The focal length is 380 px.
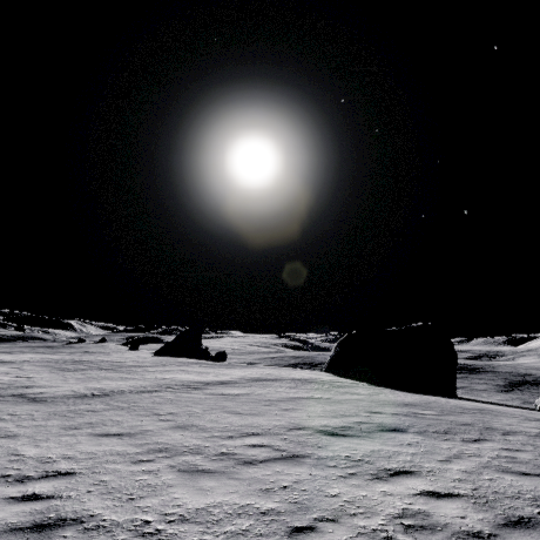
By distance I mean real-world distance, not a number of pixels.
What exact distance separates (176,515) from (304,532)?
168 centimetres

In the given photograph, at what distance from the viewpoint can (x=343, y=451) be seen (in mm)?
7495

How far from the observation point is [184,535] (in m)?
4.08

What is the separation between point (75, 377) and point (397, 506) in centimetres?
2456

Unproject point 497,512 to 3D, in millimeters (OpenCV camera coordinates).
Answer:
(3038, 3263, 4437)

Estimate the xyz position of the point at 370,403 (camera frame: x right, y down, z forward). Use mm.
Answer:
(4129, 5530, 14464)

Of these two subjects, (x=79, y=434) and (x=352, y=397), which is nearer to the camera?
(x=79, y=434)

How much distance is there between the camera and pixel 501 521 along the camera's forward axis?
4.17m

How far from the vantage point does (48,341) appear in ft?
272

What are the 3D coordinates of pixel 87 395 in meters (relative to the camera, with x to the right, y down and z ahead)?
(-7.87, 5.65, 16.85)

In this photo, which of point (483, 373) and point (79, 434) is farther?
point (483, 373)

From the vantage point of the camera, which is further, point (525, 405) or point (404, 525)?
point (525, 405)

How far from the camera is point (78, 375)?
26.0 metres

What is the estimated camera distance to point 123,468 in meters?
6.65

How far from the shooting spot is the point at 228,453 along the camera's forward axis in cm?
750

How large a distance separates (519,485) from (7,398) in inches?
719

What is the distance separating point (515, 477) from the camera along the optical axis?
19.1 feet

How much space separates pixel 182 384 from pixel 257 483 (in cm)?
1599

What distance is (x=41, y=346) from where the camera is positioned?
226 ft

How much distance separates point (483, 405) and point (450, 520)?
1424 centimetres

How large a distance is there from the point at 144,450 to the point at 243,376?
18064 millimetres

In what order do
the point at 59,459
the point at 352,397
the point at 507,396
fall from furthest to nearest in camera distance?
the point at 507,396, the point at 352,397, the point at 59,459

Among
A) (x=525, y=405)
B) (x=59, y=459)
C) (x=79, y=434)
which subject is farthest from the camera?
(x=525, y=405)
